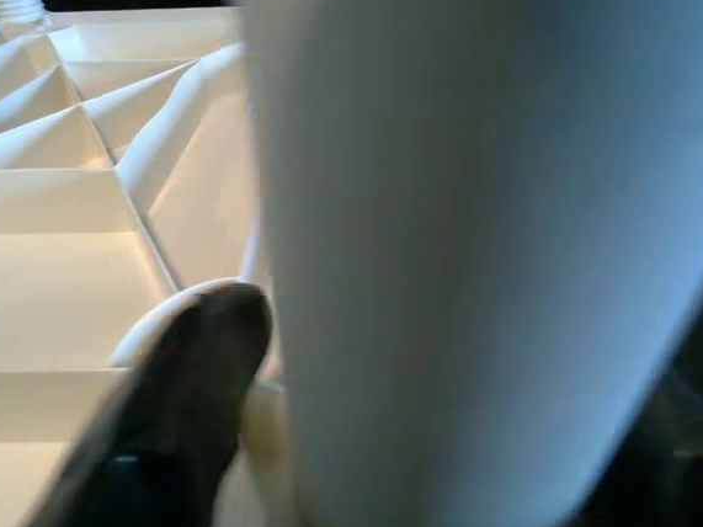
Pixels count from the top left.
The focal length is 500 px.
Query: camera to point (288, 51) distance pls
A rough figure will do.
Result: approx. 0.05 m
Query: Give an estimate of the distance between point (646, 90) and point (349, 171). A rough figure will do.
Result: approx. 0.03 m
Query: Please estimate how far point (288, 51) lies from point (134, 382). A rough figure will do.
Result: approx. 0.05 m
